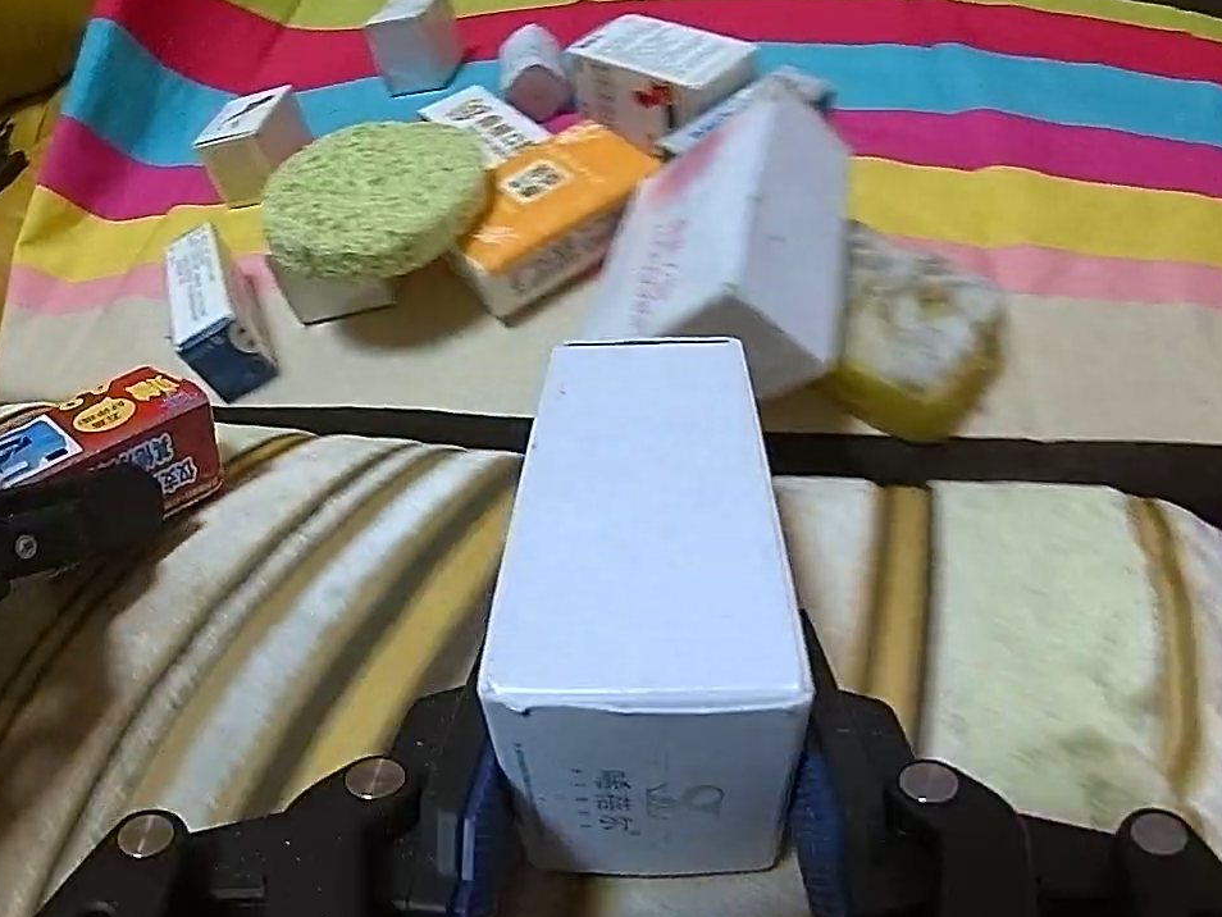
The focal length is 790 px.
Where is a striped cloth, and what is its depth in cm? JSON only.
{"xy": [1189, 72], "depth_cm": 31.6}
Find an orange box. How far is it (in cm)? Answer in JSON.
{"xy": [556, 199], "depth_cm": 25.2}
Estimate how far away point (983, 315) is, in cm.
20.0
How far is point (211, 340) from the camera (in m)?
0.239
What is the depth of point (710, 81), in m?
0.266
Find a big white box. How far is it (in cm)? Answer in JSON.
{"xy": [642, 656], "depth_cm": 8.6}
